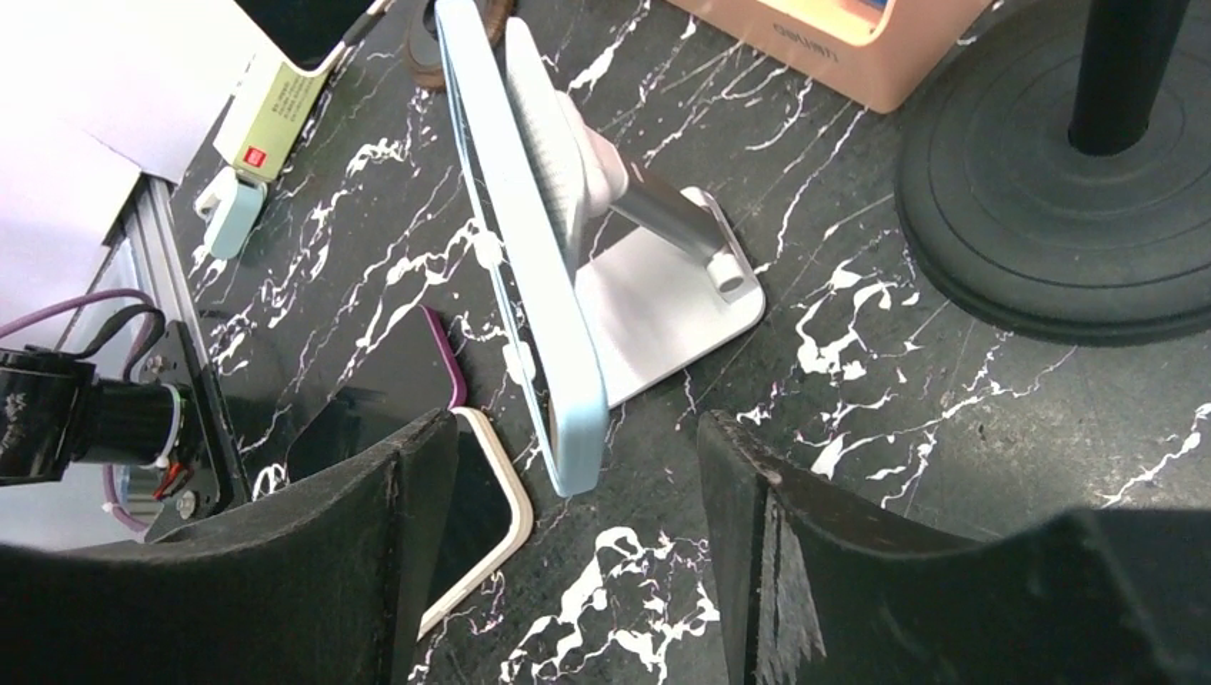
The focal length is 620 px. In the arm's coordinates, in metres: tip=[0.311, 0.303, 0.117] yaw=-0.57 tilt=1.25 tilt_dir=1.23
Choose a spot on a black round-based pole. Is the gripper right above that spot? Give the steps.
Black round-based pole: at (1120, 89)
Spot straight below the gripper: (574, 421)
Offset right in the picture ≈ 0.125 m
Offset up in the picture ≈ 0.074 m
Picture right, in the arm's axes = (cos(yaw), sin(yaw)) = (cos(-0.57), sin(-0.57)) = (0.842, -0.540)
Picture up, in the arm's axes = (-sin(yaw), cos(yaw)) = (0.540, 0.842)
Move = offset right * picture right + offset up * picture up = 0.125 * (0.842, -0.540) + 0.074 * (0.540, 0.842) = (0.145, -0.005) m
Goal = tip + move = (0.311, 0.303) + (0.145, -0.005) = (0.456, 0.298) m
Distance to move = sqrt(0.145^2 + (-0.005)^2) = 0.145 m
Lined up (within 0.02 m)? 0.145 >= 0.02, so no
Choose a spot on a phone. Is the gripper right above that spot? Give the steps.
Phone: at (490, 520)
Spot straight below the gripper: (574, 421)
Offset right in the picture ≈ -0.113 m
Offset up in the picture ≈ -0.017 m
Picture right, in the arm's axes = (cos(yaw), sin(yaw)) = (cos(-0.57), sin(-0.57)) = (0.842, -0.540)
Picture up, in the arm's axes = (-sin(yaw), cos(yaw)) = (0.540, 0.842)
Move = offset right * picture right + offset up * picture up = -0.113 * (0.842, -0.540) + (-0.017) * (0.540, 0.842) = (-0.104, 0.047) m
Goal = tip + move = (0.311, 0.303) + (-0.104, 0.047) = (0.207, 0.350) m
Distance to move = sqrt((-0.104)^2 + 0.047^2) = 0.114 m
Lined up (within 0.02 m)? 0.114 >= 0.02, so no
